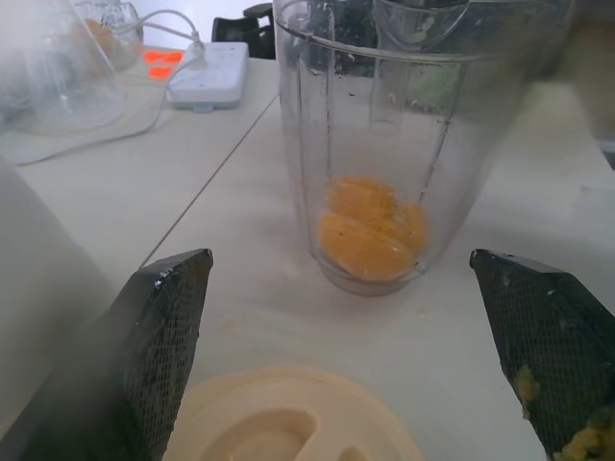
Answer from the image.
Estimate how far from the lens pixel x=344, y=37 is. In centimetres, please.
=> 13.6 centimetres
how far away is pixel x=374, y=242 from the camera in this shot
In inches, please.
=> 8.3 inches
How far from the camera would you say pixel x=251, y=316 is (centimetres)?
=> 24.2 centimetres
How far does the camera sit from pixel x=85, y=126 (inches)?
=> 16.7 inches
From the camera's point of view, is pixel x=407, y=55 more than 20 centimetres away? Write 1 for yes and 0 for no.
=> 0
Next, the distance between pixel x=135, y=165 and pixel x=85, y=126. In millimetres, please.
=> 110 millimetres
